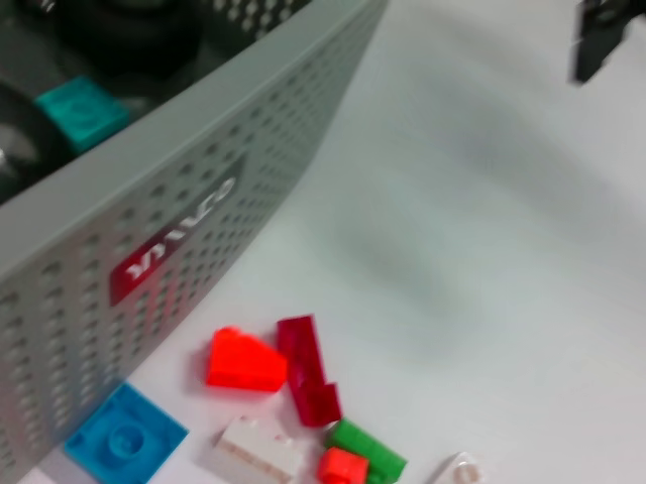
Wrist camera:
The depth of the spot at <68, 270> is 13 centimetres.
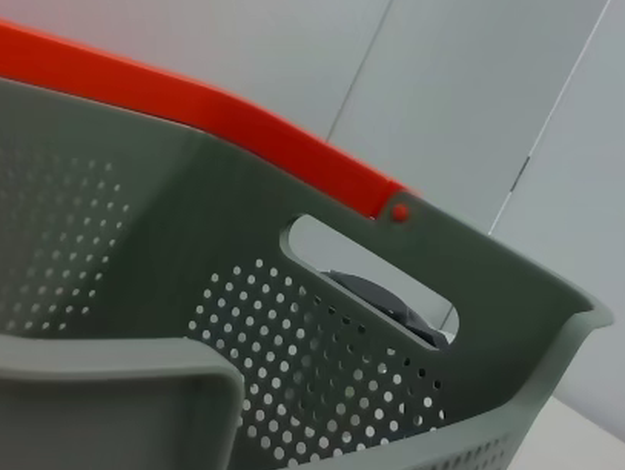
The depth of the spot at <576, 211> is 93 centimetres.
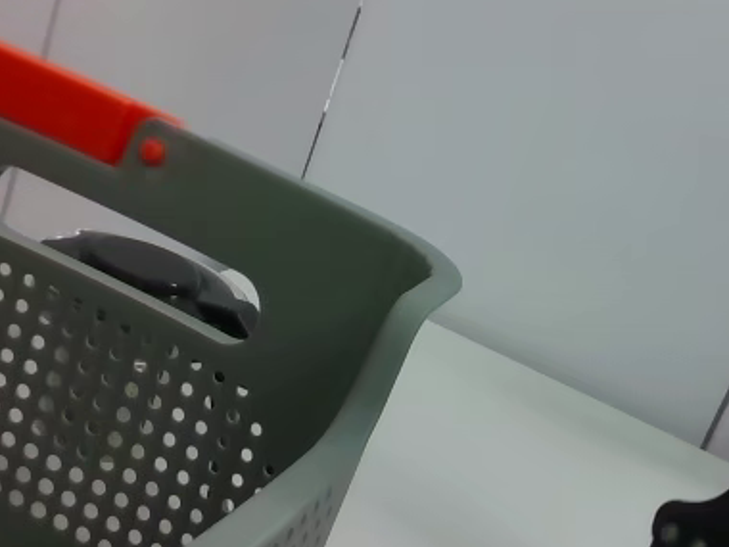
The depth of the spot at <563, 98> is 86 centimetres.
